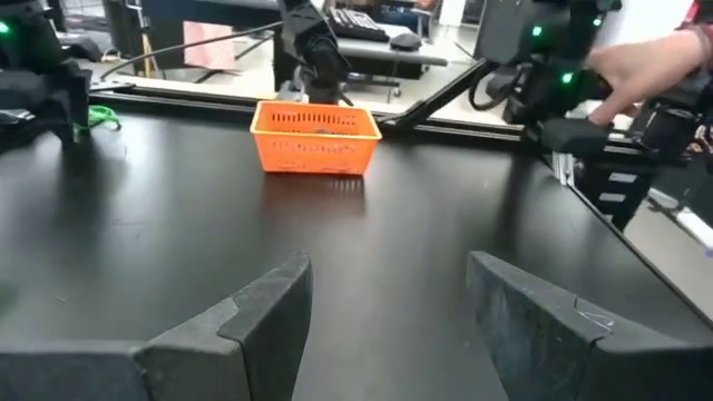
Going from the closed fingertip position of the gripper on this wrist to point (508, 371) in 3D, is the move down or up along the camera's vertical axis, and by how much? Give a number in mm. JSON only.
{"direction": "down", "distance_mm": 20}

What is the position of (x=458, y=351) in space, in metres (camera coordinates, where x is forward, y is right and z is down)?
(0.254, 0.070, 0.104)

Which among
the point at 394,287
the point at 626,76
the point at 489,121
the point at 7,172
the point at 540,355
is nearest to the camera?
the point at 540,355

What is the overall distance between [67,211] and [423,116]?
1.535 ft

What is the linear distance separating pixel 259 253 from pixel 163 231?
0.09m

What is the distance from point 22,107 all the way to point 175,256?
0.846 feet

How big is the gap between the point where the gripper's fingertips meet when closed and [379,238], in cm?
24.4

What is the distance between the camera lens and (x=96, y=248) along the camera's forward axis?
0.30 metres

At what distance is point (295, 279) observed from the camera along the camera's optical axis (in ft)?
0.28

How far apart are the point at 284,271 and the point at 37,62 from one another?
1.567 feet

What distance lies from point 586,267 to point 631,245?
8.3 centimetres

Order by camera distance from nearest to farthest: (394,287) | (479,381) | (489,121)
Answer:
(479,381) < (394,287) < (489,121)

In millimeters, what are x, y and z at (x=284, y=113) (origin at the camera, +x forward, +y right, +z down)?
(496, -103, -125)

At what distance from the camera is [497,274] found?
8.8 centimetres

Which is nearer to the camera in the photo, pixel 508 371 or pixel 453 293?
pixel 508 371

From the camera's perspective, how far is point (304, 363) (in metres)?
0.23

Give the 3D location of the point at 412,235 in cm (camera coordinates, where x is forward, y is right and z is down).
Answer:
(36.2, 5.3, 3.1)

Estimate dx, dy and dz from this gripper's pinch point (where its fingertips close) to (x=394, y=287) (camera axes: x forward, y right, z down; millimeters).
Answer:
(190, 19, 50)

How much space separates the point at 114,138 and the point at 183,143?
3.48 inches

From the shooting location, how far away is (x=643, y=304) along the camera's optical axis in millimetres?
314

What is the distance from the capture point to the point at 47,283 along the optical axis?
267 millimetres

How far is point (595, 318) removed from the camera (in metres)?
0.07

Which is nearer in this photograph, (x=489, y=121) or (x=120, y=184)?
(x=120, y=184)

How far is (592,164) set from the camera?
61.9cm

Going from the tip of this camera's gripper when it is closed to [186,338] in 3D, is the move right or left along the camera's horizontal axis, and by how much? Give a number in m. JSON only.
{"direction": "left", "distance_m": 0.038}

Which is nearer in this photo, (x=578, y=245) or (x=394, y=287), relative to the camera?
(x=394, y=287)

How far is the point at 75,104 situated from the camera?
1.435 feet
